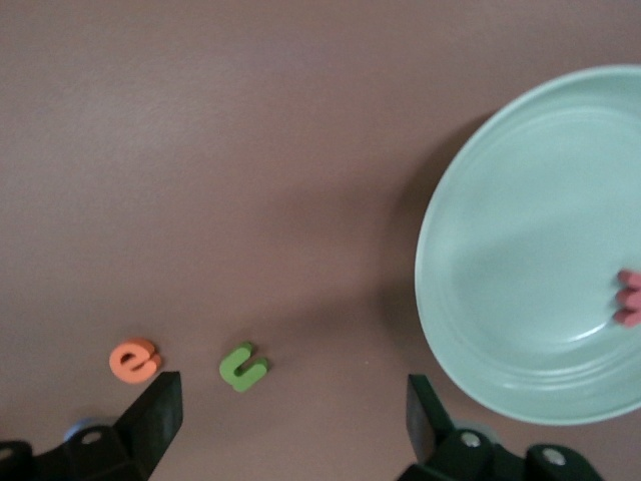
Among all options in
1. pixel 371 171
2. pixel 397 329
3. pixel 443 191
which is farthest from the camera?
pixel 397 329

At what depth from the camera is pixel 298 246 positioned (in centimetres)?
22.3

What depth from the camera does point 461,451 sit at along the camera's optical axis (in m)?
0.100

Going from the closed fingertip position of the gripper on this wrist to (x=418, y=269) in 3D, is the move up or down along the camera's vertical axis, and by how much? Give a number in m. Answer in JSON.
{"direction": "up", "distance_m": 0.046}

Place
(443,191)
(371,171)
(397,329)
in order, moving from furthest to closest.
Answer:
(397,329)
(371,171)
(443,191)

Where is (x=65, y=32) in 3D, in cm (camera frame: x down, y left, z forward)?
(-10.5, 12.9, 19.3)

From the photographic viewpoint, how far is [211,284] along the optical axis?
22.5 cm

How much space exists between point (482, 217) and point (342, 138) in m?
0.091

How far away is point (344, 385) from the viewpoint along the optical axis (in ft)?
0.800

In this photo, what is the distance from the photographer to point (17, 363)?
22.9cm

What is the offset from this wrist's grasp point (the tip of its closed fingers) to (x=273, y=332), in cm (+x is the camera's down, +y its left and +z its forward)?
(-0.5, 1.9, 7.0)

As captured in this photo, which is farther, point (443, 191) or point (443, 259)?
point (443, 259)

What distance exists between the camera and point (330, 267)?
0.744ft

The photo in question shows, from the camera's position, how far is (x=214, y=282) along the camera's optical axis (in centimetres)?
22.5

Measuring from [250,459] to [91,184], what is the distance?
0.641ft

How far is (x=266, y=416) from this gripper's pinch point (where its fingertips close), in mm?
100

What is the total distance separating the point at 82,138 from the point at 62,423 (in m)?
0.175

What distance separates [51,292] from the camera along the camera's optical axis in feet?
0.726

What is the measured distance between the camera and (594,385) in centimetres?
24.0

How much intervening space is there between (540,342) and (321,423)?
0.148 metres

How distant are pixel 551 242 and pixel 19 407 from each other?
335 mm

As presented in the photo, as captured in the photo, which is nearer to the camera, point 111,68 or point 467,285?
point 111,68

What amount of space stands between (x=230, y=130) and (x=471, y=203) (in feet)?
0.452

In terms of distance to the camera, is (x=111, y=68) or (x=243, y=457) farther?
(x=243, y=457)

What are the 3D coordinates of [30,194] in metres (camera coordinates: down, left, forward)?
(-0.026, 0.159, 0.209)

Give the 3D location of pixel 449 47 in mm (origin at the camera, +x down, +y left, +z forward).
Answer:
(-103, -67, 204)

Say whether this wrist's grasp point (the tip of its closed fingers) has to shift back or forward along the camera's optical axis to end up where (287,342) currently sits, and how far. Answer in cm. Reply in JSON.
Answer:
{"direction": "forward", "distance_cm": 7.2}
